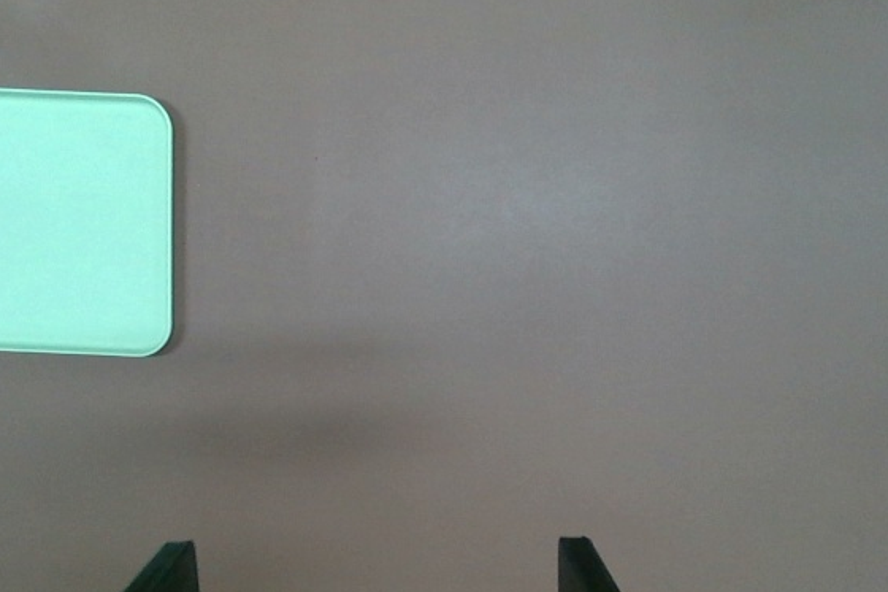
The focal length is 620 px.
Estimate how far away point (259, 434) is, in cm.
65.9
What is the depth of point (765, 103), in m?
0.616
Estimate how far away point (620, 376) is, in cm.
64.9
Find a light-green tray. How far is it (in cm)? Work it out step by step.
Pixel: (40, 191)
Edges: (40, 91), (40, 351)
Apparent span = 351 - 91 = 260 px
Actual span ≈ 26.8 cm
Depth = focal length * actual span / apparent span = 620 * 26.8 / 260 = 63.9 cm
